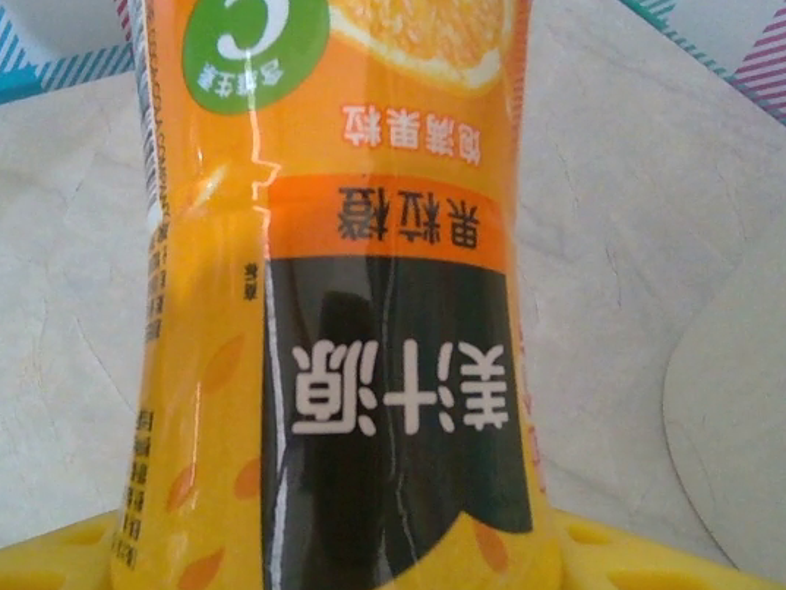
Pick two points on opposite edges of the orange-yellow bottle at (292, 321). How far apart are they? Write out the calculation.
True span ≈ 4.5 cm
Edge pixels: (148, 321), (517, 321)
Span in the image = 517 − 148 = 369 px
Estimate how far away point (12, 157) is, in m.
0.432
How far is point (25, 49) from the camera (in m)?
0.501
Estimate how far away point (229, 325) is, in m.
0.063
